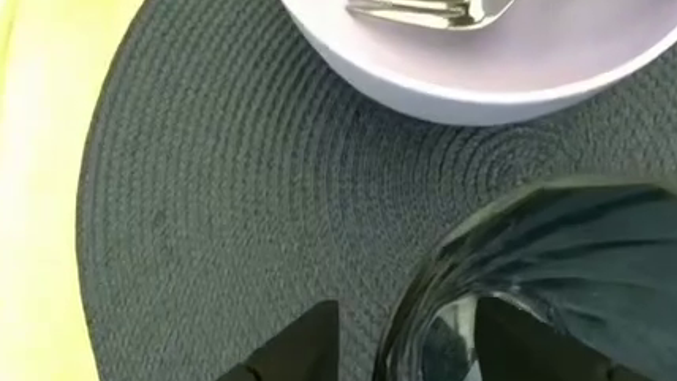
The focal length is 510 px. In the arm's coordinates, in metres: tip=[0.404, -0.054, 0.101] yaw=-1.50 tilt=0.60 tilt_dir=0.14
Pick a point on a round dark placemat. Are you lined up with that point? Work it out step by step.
Round dark placemat: pixel (276, 195)
Where the gripper would land if lowered straight down: (395, 334)
Error right in the image ~ -0.049 m
Error up in the image ~ 0.057 m
Image right, in the arm's axes = (cos(yaw), sin(yaw)) = (cos(-1.50), sin(-1.50)) = (0.071, -0.997)
Image up, in the arm's axes = (-sin(yaw), cos(yaw)) = (0.997, 0.071)
Move = error right * image right + error up * image up = -0.049 * (0.071, -0.997) + 0.057 * (0.997, 0.071) = (0.053, 0.053) m
Target = tip + move = (0.404, -0.054) + (0.053, 0.053) = (0.457, -0.001) m
Distance to move = sqrt(0.053**2 + 0.053**2) = 0.075 m
Lined up (within 0.02 m)? 0.075 >= 0.02, so no
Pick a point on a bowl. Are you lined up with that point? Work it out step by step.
Bowl: pixel (529, 46)
Where the gripper would land if lowered straight down: (395, 334)
Error right in the image ~ 0.053 m
Error up in the image ~ 0.109 m
Image right, in the arm's axes = (cos(yaw), sin(yaw)) = (cos(-1.50), sin(-1.50)) = (0.071, -0.997)
Image up, in the arm's axes = (-sin(yaw), cos(yaw)) = (0.997, 0.071)
Move = error right * image right + error up * image up = 0.053 * (0.071, -0.997) + 0.109 * (0.997, 0.071) = (0.112, -0.045) m
Target = tip + move = (0.404, -0.054) + (0.112, -0.045) = (0.516, -0.099) m
Distance to move = sqrt(0.112**2 + (-0.045)**2) = 0.121 m
Lined up (within 0.02 m)? 0.121 >= 0.02, so no
